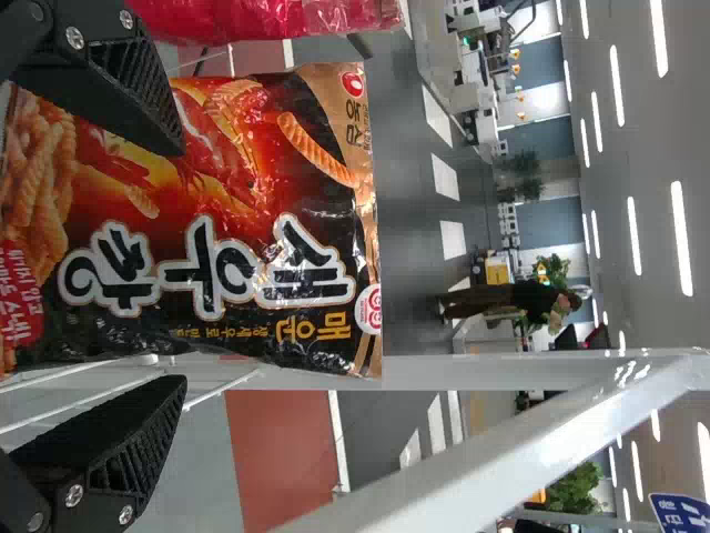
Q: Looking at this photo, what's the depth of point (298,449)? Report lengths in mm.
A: 2303 mm.
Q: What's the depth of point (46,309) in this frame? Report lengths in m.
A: 0.202 m.
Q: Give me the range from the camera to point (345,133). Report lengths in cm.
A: 22.4 cm.
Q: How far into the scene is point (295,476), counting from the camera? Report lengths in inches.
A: 88.4 in.
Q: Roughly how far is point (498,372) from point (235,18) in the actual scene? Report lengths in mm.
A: 219 mm.
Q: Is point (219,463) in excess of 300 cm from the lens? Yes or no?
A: No.
